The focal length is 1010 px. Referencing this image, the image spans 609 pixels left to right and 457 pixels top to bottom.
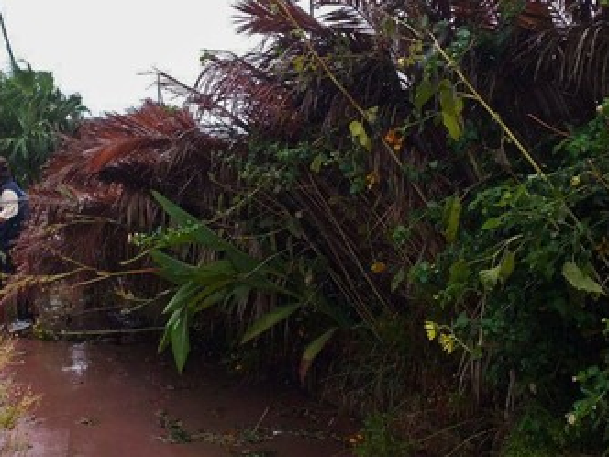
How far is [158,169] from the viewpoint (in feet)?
21.5

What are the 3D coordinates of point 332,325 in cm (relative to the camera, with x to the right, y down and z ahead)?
(17, 59, 615)

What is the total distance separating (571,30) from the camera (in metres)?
4.59

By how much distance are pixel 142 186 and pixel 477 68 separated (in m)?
2.73

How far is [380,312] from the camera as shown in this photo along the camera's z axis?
5.90 metres

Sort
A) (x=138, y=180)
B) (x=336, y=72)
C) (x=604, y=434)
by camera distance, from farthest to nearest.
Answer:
(x=138, y=180)
(x=336, y=72)
(x=604, y=434)

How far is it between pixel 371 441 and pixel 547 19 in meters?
2.22

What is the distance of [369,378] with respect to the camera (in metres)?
5.96

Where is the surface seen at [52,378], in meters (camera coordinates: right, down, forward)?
(-1.81, 1.08, 7.10)

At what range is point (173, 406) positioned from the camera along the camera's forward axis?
21.5 ft

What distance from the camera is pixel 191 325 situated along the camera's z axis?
6759 millimetres

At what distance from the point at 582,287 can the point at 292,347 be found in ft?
11.0

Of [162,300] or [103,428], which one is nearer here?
[103,428]

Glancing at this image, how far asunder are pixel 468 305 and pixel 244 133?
2.05 meters

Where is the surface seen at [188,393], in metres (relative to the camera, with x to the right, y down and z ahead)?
(-0.80, 1.13, 6.82)

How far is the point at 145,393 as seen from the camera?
679 centimetres

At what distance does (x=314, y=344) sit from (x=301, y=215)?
761 millimetres

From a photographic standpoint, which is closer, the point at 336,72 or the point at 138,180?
the point at 336,72

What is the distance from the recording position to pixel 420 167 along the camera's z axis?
4.97 metres

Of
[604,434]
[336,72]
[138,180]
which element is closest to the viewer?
[604,434]

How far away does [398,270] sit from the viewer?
5.29 metres

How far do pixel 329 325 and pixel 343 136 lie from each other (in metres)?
1.34

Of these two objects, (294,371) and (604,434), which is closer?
(604,434)
